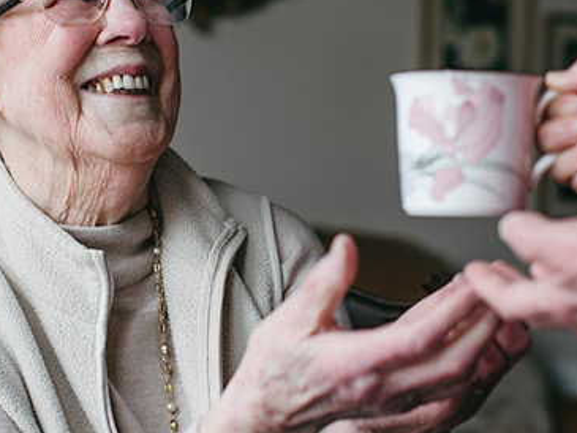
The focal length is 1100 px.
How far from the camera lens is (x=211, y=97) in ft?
9.94

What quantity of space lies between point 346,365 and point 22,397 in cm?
46

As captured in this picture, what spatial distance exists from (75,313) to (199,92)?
5.94 ft

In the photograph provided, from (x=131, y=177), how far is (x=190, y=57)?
5.70ft

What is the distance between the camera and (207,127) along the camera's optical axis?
3032 millimetres

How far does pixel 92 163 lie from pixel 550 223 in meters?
0.69

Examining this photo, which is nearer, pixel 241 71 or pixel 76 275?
pixel 76 275

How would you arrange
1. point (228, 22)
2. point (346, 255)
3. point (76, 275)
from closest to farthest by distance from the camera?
point (346, 255), point (76, 275), point (228, 22)

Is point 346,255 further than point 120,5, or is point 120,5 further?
point 120,5

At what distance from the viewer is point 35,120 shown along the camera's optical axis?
128 cm

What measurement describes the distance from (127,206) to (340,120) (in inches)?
77.3

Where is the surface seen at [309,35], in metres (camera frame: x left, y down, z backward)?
(-0.06, -0.52, -3.17)

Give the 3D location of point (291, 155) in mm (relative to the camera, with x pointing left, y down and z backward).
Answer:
(-9, -177, -3191)

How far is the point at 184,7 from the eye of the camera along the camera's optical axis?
4.59ft

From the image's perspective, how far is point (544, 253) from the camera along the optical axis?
73 centimetres

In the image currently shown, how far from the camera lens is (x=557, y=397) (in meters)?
3.24

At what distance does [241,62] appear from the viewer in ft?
10.1

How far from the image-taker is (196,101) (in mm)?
3009

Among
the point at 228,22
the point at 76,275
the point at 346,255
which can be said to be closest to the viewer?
the point at 346,255

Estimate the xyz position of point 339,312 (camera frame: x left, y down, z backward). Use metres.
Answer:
(-0.06, 0.12, -1.38)

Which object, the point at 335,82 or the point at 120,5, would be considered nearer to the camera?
the point at 120,5

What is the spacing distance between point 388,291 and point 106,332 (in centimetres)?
185

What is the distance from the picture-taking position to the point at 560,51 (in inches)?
140
